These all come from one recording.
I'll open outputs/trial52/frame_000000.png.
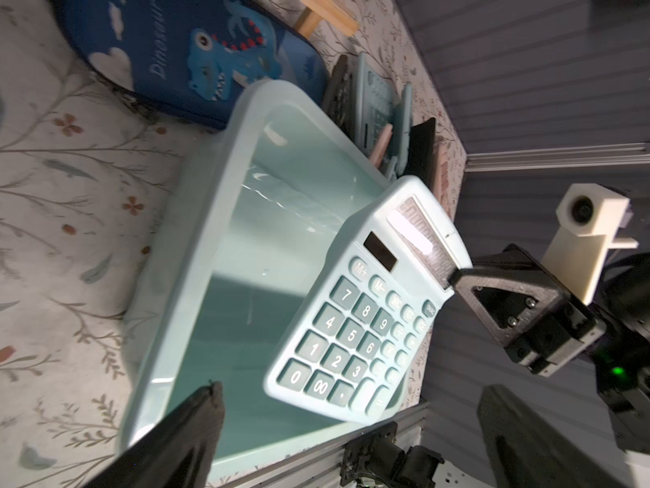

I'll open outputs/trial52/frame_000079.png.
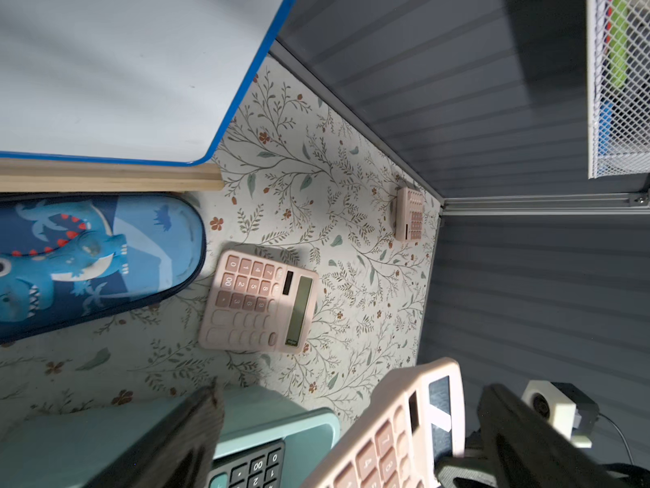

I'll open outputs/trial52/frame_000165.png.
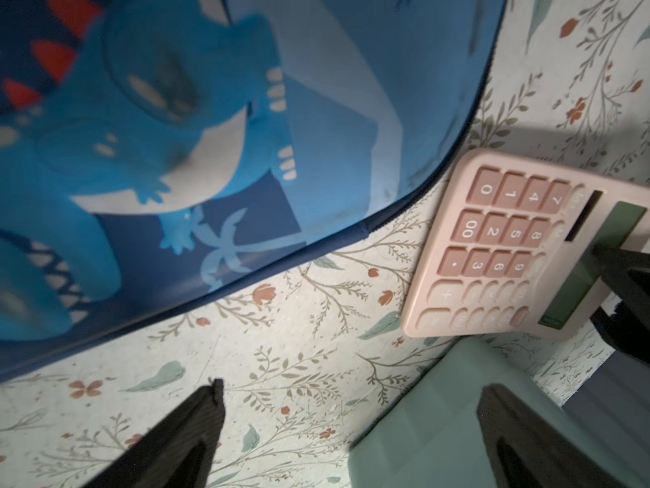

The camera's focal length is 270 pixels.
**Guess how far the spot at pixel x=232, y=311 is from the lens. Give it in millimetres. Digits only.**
140

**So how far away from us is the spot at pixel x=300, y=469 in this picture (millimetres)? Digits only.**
247

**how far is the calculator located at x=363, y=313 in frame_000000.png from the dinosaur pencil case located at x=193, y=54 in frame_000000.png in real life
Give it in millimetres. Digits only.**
227

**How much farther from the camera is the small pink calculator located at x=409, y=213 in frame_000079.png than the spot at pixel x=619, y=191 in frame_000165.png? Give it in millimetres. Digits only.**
472

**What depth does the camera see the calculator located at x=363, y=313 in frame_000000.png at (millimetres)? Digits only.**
169

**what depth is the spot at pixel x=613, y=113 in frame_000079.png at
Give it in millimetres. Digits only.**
216

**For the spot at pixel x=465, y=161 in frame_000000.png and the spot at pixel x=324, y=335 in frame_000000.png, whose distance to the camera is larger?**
spot at pixel x=465, y=161 in frame_000000.png

